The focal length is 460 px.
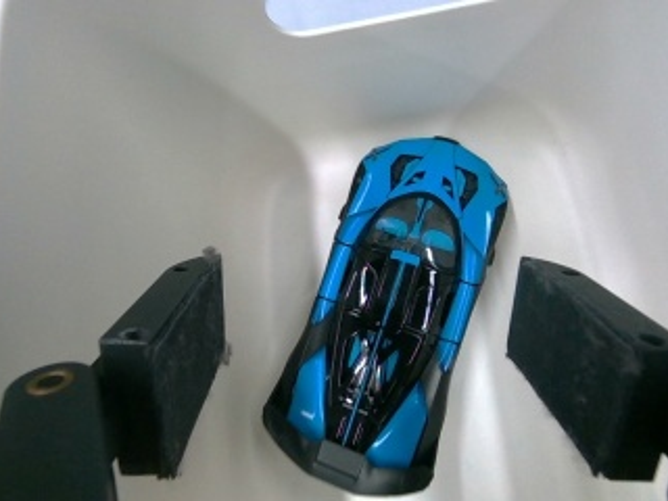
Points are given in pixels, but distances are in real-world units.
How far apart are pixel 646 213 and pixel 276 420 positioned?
169 millimetres

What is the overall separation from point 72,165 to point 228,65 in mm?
71

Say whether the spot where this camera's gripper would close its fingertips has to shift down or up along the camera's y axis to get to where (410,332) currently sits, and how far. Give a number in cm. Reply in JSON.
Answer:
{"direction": "down", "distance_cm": 2.6}

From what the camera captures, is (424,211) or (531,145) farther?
(531,145)

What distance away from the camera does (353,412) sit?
0.174m

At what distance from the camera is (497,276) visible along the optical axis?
0.701ft

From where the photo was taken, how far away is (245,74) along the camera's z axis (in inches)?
6.52

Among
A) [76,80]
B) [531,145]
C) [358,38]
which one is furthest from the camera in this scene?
[531,145]

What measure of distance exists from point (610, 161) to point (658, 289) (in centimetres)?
5.6

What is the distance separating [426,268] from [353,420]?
0.066 m

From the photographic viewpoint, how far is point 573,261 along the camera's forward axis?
21.0 centimetres

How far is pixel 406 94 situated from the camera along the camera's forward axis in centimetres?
19.7

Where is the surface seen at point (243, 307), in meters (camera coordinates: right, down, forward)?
(-0.045, 0.029, 0.225)

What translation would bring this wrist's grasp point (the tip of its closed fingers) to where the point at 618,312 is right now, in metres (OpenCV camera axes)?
(0.040, 0.003, -0.038)

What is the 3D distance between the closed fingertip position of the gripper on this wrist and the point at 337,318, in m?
0.075

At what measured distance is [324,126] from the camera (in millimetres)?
220

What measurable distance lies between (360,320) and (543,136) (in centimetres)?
13.0

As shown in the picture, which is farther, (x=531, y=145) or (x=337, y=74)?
(x=531, y=145)

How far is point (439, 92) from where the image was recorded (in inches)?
7.85

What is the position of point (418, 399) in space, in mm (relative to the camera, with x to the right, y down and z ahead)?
(32, 57, 175)

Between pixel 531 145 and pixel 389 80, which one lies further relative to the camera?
pixel 531 145

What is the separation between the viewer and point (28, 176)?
0.324 ft

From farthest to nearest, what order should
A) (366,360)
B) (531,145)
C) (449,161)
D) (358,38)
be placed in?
1. (531,145)
2. (449,161)
3. (366,360)
4. (358,38)

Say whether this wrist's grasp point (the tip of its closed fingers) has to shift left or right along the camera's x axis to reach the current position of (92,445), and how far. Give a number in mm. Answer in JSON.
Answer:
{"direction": "left", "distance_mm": 34}

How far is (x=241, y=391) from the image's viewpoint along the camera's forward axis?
216 mm

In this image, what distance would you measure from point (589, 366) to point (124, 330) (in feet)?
0.240

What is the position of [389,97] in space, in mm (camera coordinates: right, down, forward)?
(24, -67, 198)
